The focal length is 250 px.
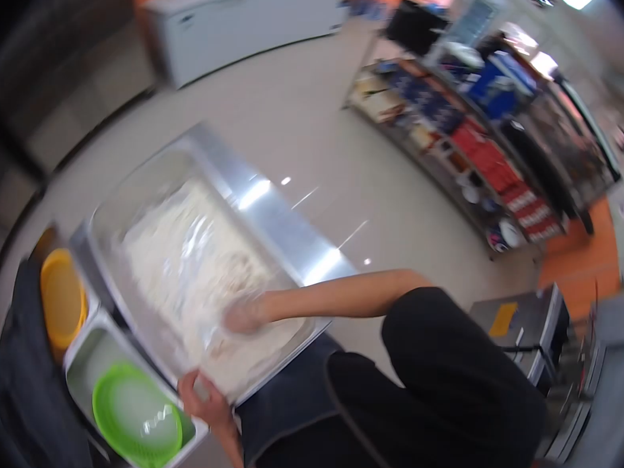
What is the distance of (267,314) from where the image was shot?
1.146ft

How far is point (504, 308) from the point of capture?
1051mm

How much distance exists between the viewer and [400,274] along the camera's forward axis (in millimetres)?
337

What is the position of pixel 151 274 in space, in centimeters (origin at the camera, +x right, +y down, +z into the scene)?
(-39.7, 9.6, 50.6)

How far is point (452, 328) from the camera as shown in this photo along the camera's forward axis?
216 millimetres

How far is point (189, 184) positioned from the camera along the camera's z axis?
1.918 ft

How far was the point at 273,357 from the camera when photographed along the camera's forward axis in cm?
43.7

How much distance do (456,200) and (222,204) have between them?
1.853m

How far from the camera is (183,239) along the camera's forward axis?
0.562 meters

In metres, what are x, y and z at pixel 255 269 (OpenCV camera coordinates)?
(-0.131, 0.081, 0.555)

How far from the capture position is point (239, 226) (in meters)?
0.582

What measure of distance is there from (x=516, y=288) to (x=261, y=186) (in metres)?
2.245

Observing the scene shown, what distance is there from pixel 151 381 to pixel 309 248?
0.487m

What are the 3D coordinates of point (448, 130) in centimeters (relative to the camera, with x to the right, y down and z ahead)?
(91.7, -72.0, 137.6)

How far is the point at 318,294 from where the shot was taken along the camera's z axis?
0.331 metres
